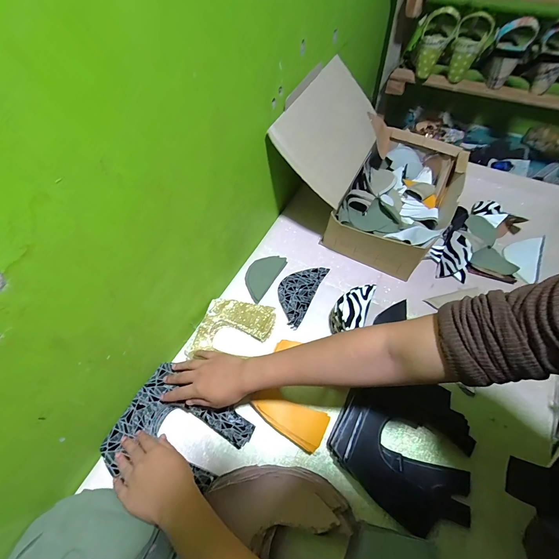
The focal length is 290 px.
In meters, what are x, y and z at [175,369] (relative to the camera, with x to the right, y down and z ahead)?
(-0.174, 0.149, 0.487)

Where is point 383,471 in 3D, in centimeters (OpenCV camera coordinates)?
(14.9, 27.4, 41.7)

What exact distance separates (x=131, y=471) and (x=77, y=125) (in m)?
0.40

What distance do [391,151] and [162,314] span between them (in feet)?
2.11

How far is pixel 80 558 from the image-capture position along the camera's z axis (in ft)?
1.15

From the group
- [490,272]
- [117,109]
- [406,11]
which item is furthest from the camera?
[406,11]

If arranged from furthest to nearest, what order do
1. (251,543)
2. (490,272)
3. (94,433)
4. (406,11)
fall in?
(406,11), (490,272), (94,433), (251,543)

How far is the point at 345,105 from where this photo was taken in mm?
642

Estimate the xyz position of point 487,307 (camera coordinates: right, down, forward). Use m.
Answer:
(0.183, 0.024, 0.258)

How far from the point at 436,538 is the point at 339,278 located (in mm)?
425

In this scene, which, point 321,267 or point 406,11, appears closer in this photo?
point 321,267

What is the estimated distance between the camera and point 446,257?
600 millimetres

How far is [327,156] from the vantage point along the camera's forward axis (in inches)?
25.41

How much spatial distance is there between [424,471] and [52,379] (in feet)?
1.65

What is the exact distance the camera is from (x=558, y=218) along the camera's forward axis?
659 millimetres

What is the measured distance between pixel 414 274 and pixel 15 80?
24.74 inches

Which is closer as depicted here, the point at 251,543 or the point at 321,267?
the point at 251,543

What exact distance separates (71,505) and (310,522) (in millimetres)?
310

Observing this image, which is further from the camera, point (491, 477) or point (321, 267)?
point (321, 267)

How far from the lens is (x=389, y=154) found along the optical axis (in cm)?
72.6

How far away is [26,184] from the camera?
0.763 ft

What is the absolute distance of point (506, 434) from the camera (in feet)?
1.50

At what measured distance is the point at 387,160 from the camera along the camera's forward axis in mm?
722
